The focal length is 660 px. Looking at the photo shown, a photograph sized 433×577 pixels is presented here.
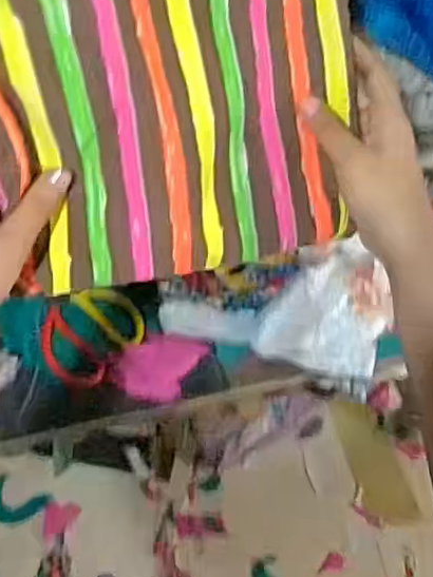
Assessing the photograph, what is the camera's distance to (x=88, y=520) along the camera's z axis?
50.83 inches

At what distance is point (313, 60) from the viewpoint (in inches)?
15.23

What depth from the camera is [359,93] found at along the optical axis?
1.316 ft

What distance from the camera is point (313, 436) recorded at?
1.41 m

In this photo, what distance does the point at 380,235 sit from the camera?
1.270ft

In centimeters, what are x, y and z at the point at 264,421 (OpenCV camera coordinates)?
(9.2, 25.0, 134.2)

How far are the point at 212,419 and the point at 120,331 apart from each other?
558 millimetres

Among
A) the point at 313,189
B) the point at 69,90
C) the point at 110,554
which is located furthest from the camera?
the point at 110,554

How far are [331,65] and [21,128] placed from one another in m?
0.19

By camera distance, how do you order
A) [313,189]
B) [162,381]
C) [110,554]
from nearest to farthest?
[313,189] < [162,381] < [110,554]

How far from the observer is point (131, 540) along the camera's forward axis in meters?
1.29

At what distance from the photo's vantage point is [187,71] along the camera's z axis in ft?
1.15

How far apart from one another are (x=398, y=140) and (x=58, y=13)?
0.20 m

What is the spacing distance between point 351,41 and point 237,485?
1.09 m

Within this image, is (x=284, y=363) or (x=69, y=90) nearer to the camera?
(x=69, y=90)

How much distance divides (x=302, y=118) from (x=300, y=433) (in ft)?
3.59

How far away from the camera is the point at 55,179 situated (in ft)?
1.18

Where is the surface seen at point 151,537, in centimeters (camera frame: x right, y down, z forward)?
(-12.2, 44.8, 129.4)

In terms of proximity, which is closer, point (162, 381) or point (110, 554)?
point (162, 381)

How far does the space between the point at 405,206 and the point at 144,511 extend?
107.3 cm

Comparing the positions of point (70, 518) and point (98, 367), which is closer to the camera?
point (98, 367)

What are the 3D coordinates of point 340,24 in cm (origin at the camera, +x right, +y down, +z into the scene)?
(7.6, -16.2, 38.4)

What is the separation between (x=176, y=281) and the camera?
0.81 metres
